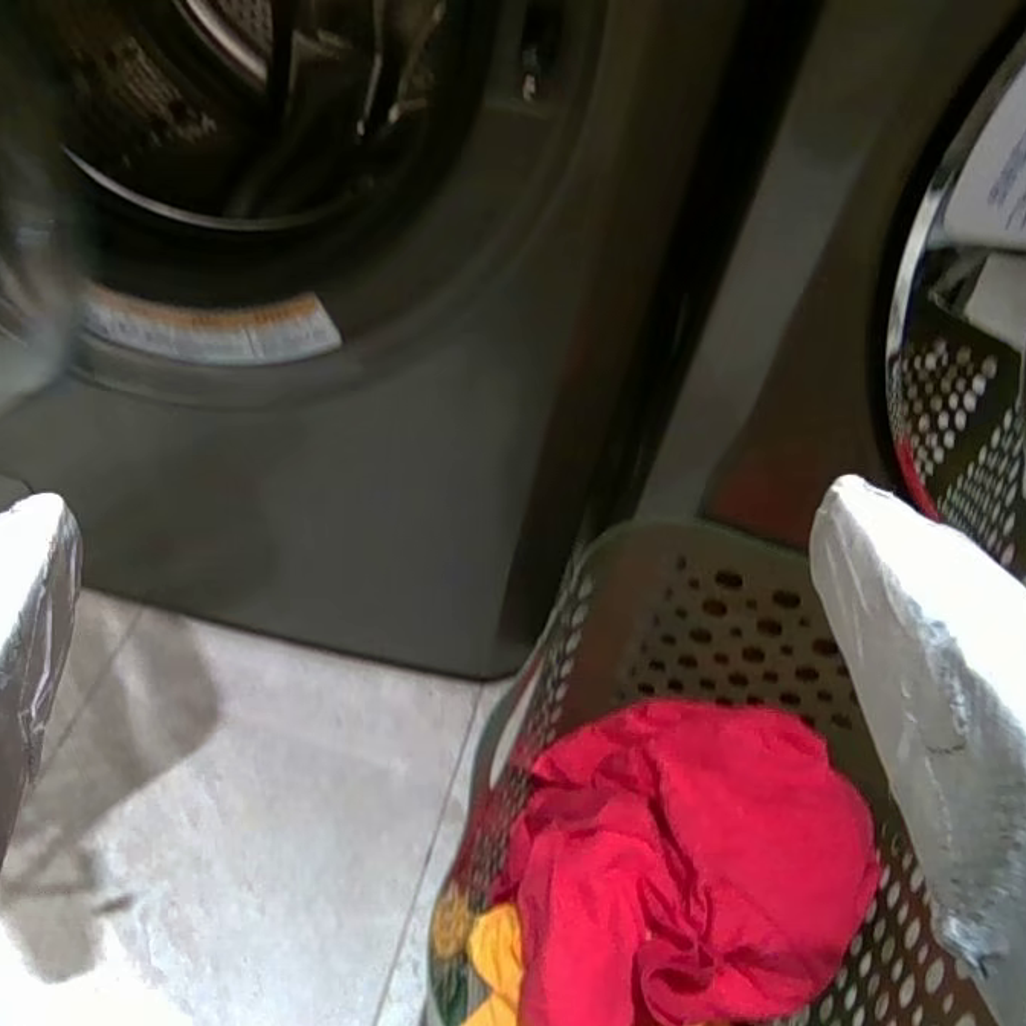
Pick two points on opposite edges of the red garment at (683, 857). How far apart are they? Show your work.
Physical span ≈ 22.5 cm
Opposite edges: (670, 700), (698, 1023)
Span in the image = √((698 - 670)² + (1023 - 700)²) = 324 px
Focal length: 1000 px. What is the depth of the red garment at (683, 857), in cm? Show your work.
Distance from the camera = focal length · physical span / span in the image = 1000 · 22.5 / 324 = 69.4 cm
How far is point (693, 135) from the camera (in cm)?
52.6
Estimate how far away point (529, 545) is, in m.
0.769
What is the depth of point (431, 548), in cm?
78.8
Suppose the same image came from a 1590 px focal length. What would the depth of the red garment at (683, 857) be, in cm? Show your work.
Distance from the camera = focal length · physical span / span in the image = 1590 · 22.5 / 324 = 110.4 cm
